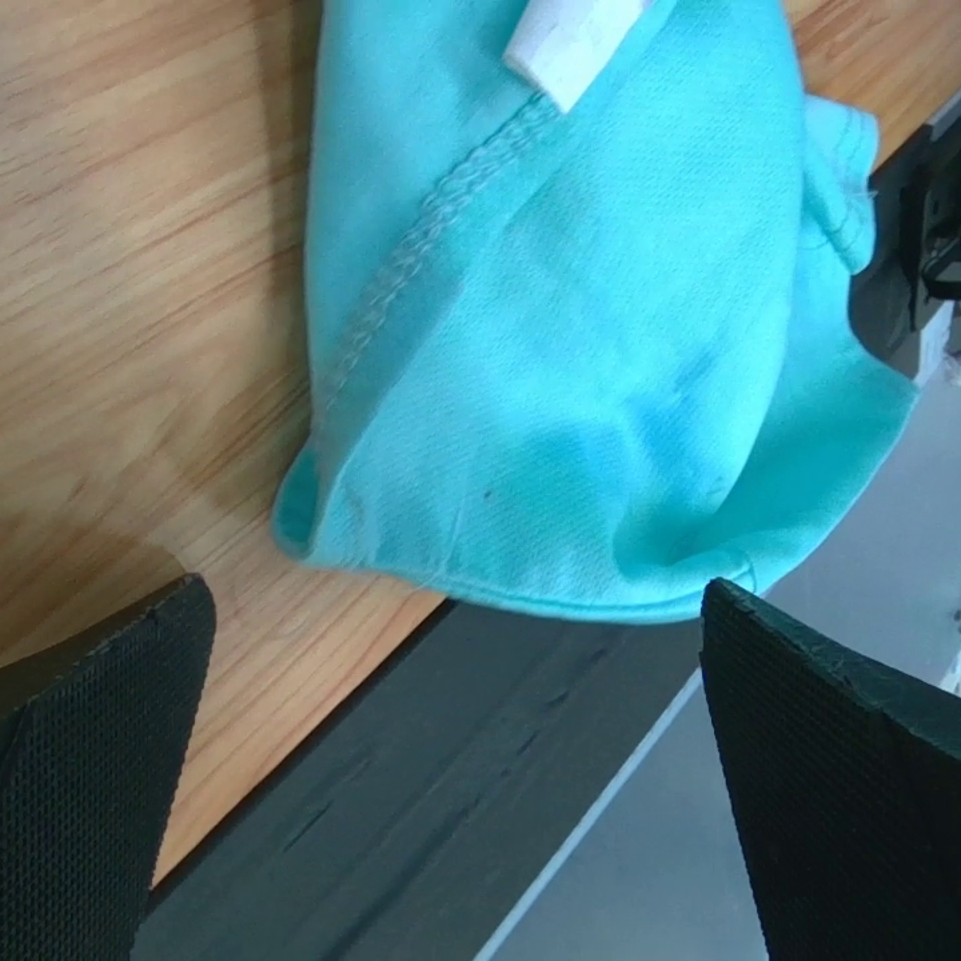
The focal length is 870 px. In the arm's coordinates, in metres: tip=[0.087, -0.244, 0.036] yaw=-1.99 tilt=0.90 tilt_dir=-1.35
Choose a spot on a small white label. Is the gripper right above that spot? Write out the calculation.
Small white label: pixel (571, 55)
Going straight down, the gripper lands at: (411, 579)
Offset right in the picture ≈ 0.025 m
Offset up in the picture ≈ 0.087 m
Picture right, in the arm's axes = (cos(yaw), sin(yaw)) = (cos(-1.99), sin(-1.99)) = (-0.407, -0.913)
Picture up, in the arm's axes = (-sin(yaw), cos(yaw)) = (0.913, -0.407)
Move = offset right × picture right + offset up × picture up = 0.025 × (-0.407, -0.913) + 0.087 × (0.913, -0.407) = (0.069, -0.058) m
New position = tip + move = (0.087, -0.244) + (0.069, -0.058) = (0.156, -0.302) m
Length of the move = √(0.069² + (-0.058)²) = 0.090 m
Lined up (within 0.02 m)? 0.090 ≥ 0.02, so no
